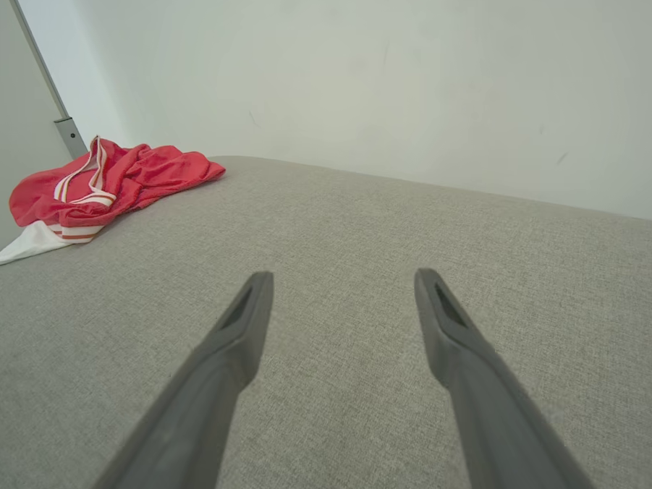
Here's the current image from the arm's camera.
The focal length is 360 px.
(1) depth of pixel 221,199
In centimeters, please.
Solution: 42.6
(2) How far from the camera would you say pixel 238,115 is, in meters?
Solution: 0.796
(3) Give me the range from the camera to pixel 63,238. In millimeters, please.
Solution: 375
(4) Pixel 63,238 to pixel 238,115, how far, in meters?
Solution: 0.507
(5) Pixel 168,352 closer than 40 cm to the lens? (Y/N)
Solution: Y
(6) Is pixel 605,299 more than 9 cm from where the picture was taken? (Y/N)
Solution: Y
